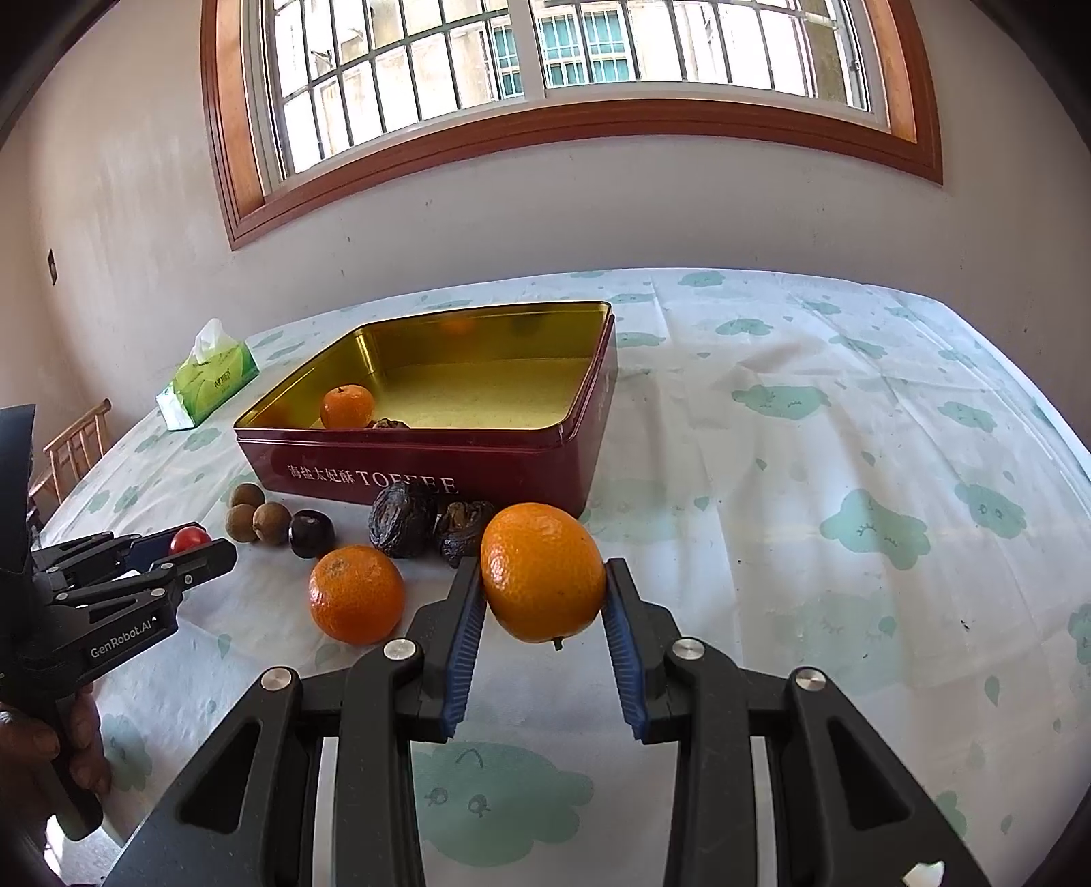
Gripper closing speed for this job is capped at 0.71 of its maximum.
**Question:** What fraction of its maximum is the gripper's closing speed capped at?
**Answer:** 0.71 of maximum

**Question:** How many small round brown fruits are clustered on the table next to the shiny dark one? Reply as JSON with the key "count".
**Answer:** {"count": 3}

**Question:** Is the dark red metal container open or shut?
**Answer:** It is open, with no lid on it.

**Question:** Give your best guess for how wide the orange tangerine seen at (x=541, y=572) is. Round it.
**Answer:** 3 cm

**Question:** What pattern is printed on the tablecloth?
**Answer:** It has pale green clouds and small drops on a white background.

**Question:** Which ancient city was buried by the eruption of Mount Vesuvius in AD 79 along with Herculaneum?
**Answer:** Pompeii

